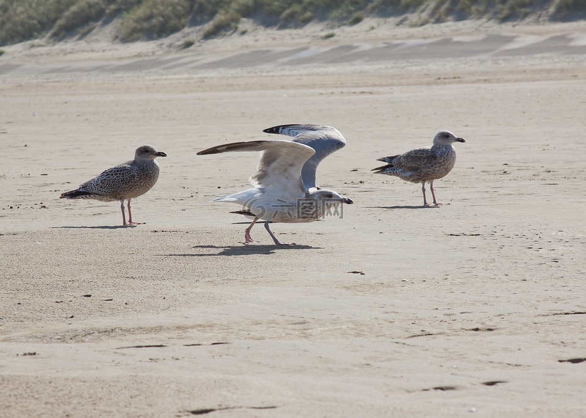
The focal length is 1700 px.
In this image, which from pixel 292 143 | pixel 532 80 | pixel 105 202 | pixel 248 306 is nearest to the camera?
pixel 248 306

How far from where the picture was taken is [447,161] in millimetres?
21734

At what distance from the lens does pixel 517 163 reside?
84.7 feet

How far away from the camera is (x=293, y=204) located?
16125 millimetres

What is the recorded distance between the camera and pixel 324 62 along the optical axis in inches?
2344

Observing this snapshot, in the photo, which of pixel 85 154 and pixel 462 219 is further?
pixel 85 154

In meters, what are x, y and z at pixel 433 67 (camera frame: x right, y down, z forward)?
(4.55, -4.60, 55.12)

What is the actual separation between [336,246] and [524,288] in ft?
12.3

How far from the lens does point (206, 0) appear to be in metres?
79.7

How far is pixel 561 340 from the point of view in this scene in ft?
31.8

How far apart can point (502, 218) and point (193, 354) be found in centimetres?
915

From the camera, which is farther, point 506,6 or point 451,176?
point 506,6

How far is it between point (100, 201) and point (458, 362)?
11.9 m

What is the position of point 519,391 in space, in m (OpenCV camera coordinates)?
(1.10, 0.88, 8.21)

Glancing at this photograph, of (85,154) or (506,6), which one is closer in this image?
(85,154)

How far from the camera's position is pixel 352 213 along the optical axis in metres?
19.2

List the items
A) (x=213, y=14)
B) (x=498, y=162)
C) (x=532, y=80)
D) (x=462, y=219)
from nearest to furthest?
(x=462, y=219) < (x=498, y=162) < (x=532, y=80) < (x=213, y=14)

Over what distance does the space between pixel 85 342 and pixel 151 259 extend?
4319mm

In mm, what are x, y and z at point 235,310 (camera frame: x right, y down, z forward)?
(-376, 665, 11070)

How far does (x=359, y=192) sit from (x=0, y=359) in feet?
43.4

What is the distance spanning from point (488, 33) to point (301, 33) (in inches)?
373

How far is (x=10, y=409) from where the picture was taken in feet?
26.3

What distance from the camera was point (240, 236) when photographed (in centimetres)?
1681
